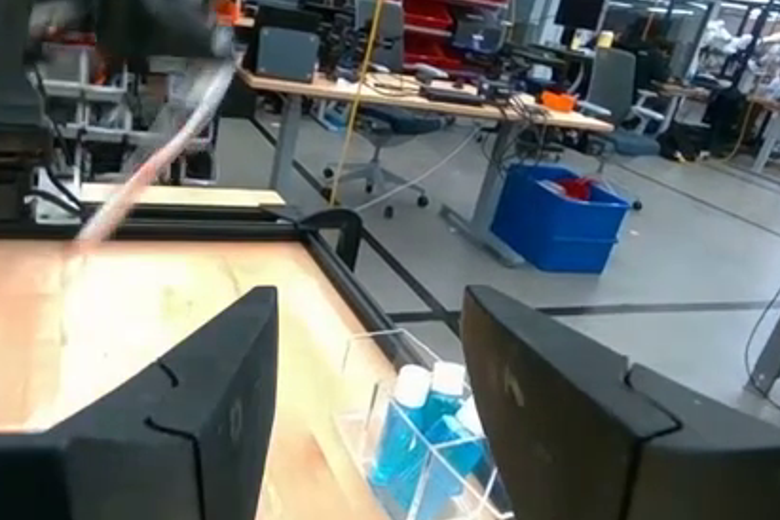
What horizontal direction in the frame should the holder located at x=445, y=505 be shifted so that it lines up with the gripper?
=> left
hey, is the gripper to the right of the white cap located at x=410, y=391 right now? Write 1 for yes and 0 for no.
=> 0
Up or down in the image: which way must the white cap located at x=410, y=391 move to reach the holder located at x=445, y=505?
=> down
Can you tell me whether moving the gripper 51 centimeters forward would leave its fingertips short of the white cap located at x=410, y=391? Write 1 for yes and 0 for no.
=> 0
